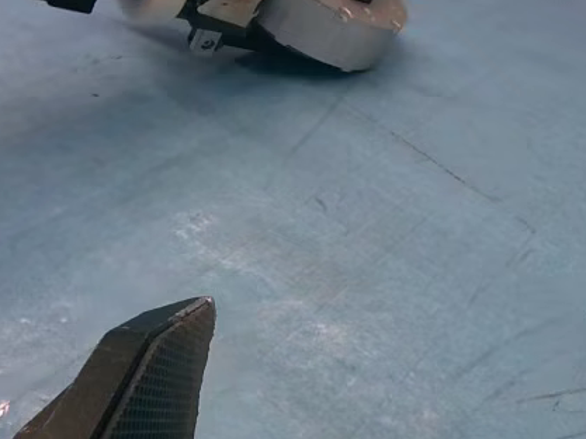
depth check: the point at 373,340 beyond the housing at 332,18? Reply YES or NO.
NO

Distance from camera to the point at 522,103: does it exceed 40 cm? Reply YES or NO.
NO

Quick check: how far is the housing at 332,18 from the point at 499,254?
Around 14 cm.

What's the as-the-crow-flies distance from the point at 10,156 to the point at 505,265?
Somewhere around 19 cm.

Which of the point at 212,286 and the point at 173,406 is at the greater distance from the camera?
The point at 212,286 sits farther back.

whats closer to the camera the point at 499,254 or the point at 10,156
I'd say the point at 499,254.

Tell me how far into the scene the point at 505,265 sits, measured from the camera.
Looks like 18 cm.

